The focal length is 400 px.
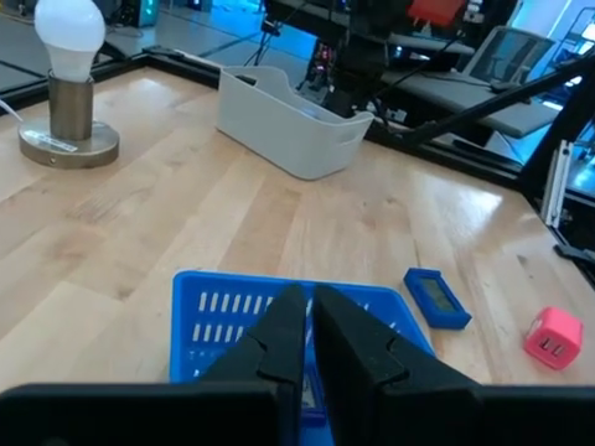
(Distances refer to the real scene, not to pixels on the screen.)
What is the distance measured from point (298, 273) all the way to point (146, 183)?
0.603 feet

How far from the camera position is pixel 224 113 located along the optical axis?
0.559m

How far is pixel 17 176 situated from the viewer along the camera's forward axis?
351mm

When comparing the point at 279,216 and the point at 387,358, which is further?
the point at 279,216

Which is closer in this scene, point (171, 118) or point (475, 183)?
point (171, 118)

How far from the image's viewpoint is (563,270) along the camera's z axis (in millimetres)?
536

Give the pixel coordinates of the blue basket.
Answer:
[241,325]

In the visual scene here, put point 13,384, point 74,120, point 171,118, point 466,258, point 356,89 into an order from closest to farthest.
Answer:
point 13,384, point 74,120, point 466,258, point 171,118, point 356,89

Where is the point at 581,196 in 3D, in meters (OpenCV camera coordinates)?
(0.538, -0.050, 0.796)

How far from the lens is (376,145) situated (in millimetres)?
748

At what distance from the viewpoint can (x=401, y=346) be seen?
71 mm

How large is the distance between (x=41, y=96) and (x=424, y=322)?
1.693 ft

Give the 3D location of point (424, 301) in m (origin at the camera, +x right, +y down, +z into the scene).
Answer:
(0.114, 0.071, 0.370)

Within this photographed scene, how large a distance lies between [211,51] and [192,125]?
4.305 m

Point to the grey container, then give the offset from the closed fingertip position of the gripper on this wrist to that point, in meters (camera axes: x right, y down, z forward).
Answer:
(291, 124), offset (-0.010, -0.142, 0.388)

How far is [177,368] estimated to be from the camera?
18.3cm

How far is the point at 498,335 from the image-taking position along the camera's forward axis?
0.378 metres

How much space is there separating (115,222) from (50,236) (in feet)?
0.176

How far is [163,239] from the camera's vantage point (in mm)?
343
